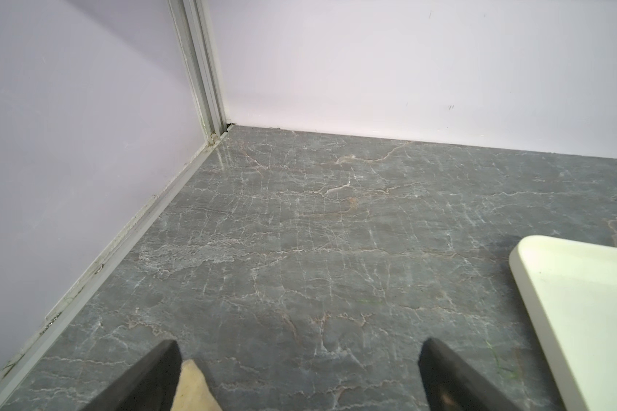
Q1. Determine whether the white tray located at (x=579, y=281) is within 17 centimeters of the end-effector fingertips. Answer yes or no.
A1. No.

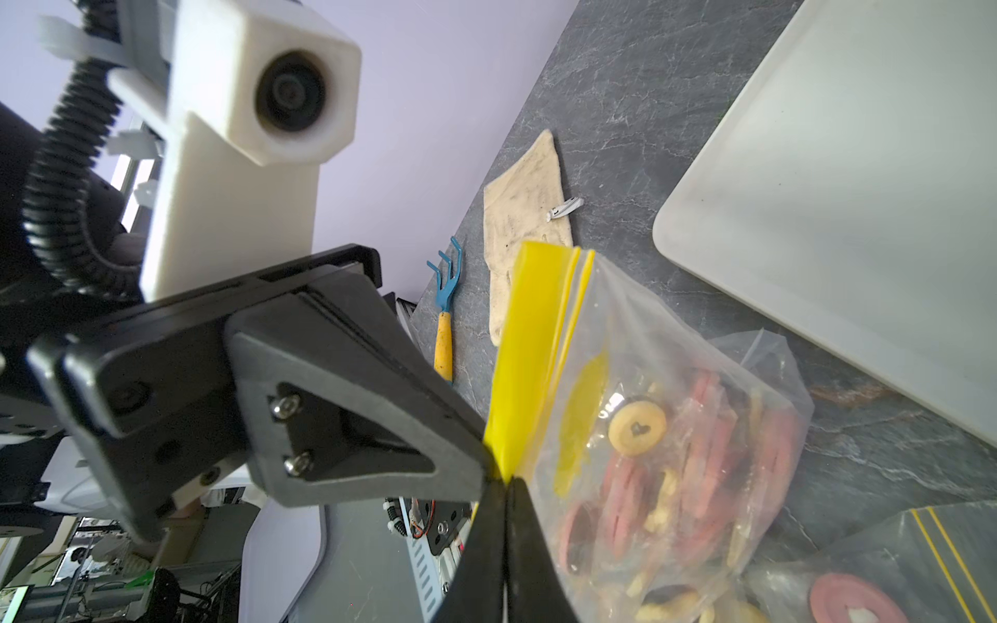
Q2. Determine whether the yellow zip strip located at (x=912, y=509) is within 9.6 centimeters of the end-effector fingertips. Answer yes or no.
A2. No.

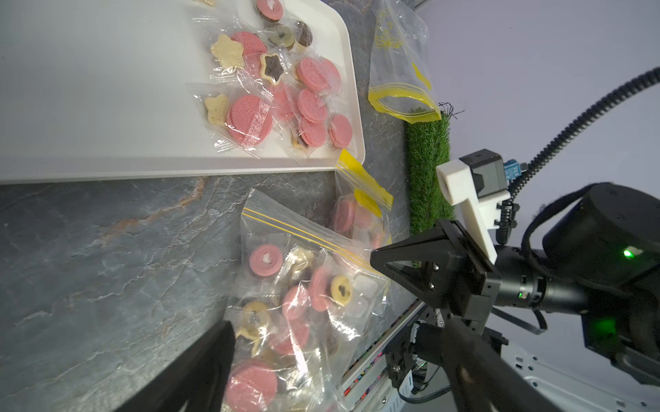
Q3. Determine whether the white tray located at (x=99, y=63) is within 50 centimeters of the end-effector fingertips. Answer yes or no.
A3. Yes.

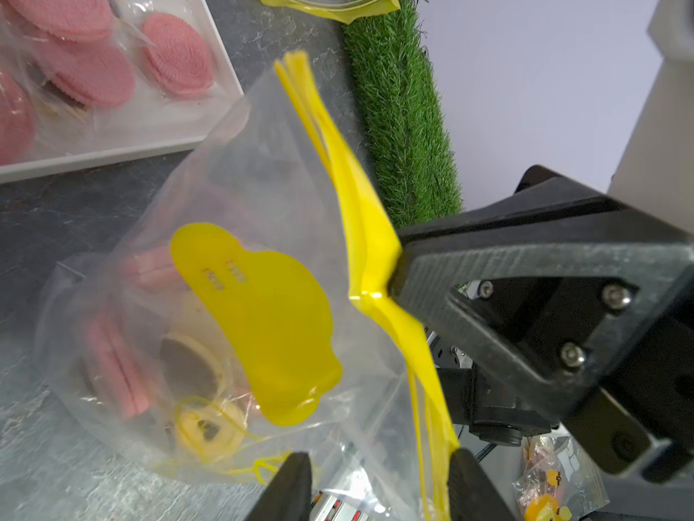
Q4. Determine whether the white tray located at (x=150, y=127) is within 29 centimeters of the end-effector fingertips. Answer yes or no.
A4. Yes.

